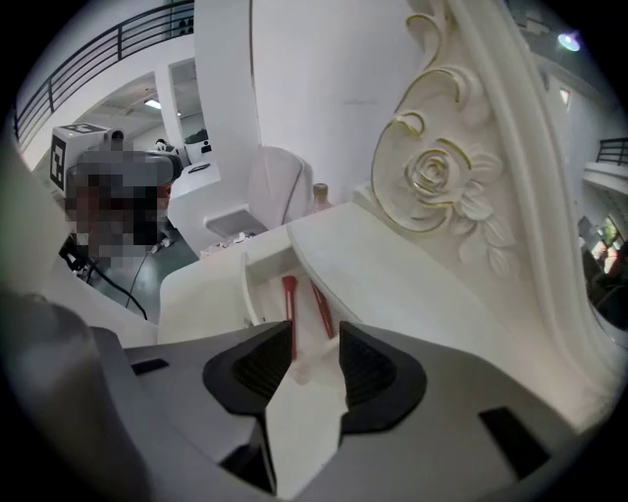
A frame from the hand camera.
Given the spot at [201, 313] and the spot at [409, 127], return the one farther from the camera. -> the spot at [201, 313]
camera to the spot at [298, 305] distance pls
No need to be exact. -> 208mm
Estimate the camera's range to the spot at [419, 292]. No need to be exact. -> 136mm
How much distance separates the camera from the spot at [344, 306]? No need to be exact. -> 131mm
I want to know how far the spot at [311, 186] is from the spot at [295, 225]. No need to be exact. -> 260mm
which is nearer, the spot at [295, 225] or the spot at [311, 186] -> the spot at [295, 225]
